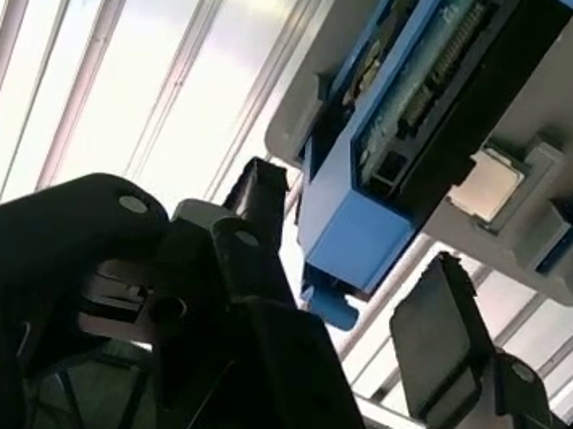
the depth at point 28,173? Approximately 14.1 in
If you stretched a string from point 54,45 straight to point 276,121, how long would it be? Approximately 4.5 in
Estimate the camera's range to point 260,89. Approximately 12.9 in
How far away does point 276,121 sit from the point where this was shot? Approximately 12.9 in
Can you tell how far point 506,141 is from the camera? Approximately 12.7 in
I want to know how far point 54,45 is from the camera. Approximately 12.8 in
